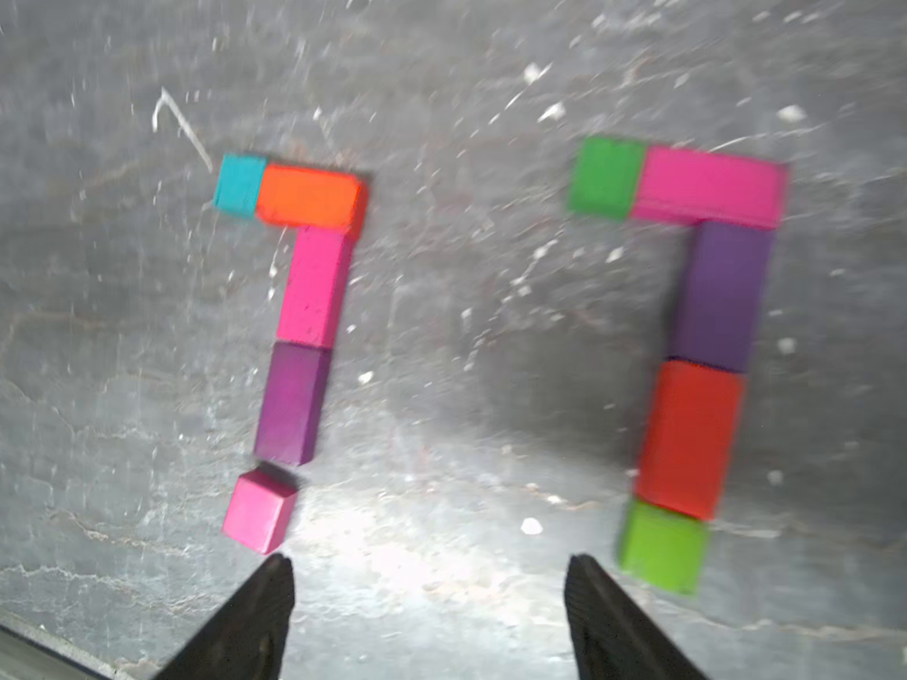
Query: Tell me the end-effector-frame translation to the magenta-pink rectangular block @ (693, 187).
Options: right 12 cm, down 7 cm and forward 13 cm | right 12 cm, up 7 cm and forward 13 cm | left 12 cm, up 7 cm and forward 13 cm | left 12 cm, down 7 cm and forward 13 cm
Result: right 12 cm, up 7 cm and forward 13 cm
Query: Tell me the end-effector-frame translation to the teal block @ (244, 167).
Options: right 11 cm, down 7 cm and forward 18 cm | left 11 cm, up 7 cm and forward 18 cm | left 11 cm, down 7 cm and forward 18 cm | right 11 cm, up 7 cm and forward 18 cm
Result: left 11 cm, up 7 cm and forward 18 cm
Query: Tell me the end-effector-frame translation to the purple block @ (727, 267).
Options: left 13 cm, up 4 cm and forward 11 cm | left 13 cm, down 4 cm and forward 11 cm | right 13 cm, down 4 cm and forward 11 cm | right 13 cm, up 4 cm and forward 11 cm
Result: right 13 cm, up 4 cm and forward 11 cm
Query: How deep is the red block @ (693, 419) relative to the fingertips, in the gripper's pointing direction?
Options: 8 cm | 5 cm | 3 cm
Result: 8 cm
Query: Is the red block @ (693, 419) on the left or right of the gripper as seen in the photo?
Options: right | left
Result: right
